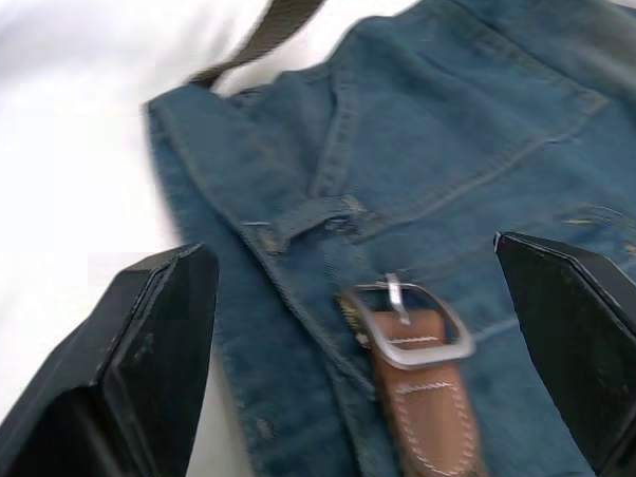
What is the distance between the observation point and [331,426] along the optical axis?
5.40 inches

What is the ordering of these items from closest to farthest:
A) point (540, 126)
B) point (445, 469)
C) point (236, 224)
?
point (445, 469), point (236, 224), point (540, 126)

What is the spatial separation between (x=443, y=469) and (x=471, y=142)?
0.180 meters

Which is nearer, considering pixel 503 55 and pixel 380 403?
pixel 380 403

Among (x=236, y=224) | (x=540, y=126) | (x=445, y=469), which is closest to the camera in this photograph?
(x=445, y=469)

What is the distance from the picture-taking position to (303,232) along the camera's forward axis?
18.1cm

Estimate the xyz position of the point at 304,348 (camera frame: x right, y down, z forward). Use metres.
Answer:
(-0.005, 0.040, 0.153)

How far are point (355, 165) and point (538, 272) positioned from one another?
0.146 m

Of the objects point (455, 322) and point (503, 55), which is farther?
point (503, 55)

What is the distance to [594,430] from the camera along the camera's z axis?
0.067 metres

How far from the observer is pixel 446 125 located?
247 millimetres

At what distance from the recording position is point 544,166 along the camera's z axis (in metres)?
0.227

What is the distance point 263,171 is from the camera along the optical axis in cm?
20.5

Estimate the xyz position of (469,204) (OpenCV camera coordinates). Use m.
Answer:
(0.077, -0.018, 0.209)

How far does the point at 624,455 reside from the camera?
0.062 meters

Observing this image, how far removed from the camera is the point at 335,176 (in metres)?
0.211

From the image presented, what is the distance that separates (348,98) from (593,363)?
0.696ft

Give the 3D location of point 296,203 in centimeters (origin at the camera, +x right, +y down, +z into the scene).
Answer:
(-1.0, -1.7, 19.3)

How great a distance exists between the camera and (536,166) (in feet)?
0.745

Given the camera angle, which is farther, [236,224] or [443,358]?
[236,224]

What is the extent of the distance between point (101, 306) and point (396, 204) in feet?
0.517

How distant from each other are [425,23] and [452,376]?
26.1 centimetres

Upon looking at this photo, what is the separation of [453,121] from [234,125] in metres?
0.131
